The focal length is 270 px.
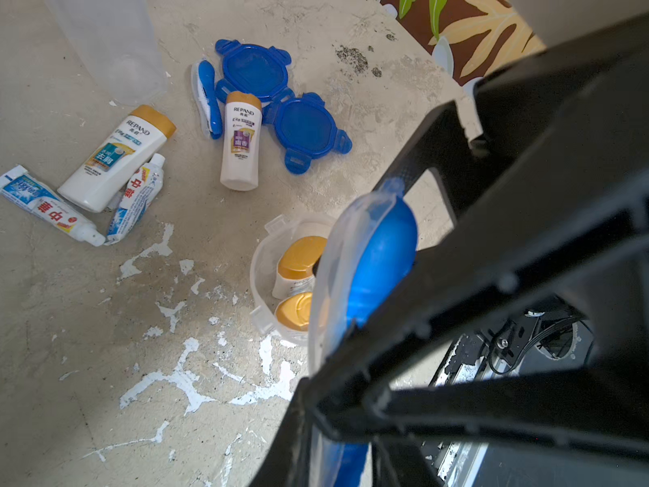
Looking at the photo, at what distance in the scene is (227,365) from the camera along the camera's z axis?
27.3 centimetres

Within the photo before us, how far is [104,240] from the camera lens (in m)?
0.277

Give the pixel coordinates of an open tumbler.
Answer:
(256, 274)

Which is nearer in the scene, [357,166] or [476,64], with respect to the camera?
[357,166]

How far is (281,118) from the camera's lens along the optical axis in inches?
14.19

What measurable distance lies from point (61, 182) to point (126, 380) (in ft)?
0.634

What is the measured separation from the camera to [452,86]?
1.612ft

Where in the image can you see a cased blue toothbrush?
[375, 261]

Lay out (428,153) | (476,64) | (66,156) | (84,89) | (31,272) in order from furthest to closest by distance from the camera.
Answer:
(476,64)
(84,89)
(66,156)
(31,272)
(428,153)

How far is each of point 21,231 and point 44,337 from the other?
9.5cm

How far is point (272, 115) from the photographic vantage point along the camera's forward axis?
1.179ft

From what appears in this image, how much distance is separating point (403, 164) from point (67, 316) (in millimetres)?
310

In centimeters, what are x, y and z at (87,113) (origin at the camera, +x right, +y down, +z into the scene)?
(-25.6, -13.3, 31.3)

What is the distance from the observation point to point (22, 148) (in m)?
0.288

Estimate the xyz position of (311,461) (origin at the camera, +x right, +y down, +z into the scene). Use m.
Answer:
(-0.004, 0.060, 0.081)

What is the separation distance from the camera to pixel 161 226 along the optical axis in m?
0.296

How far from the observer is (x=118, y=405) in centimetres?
24.5

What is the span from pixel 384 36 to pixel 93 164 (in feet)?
1.573

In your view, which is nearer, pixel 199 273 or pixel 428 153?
pixel 428 153
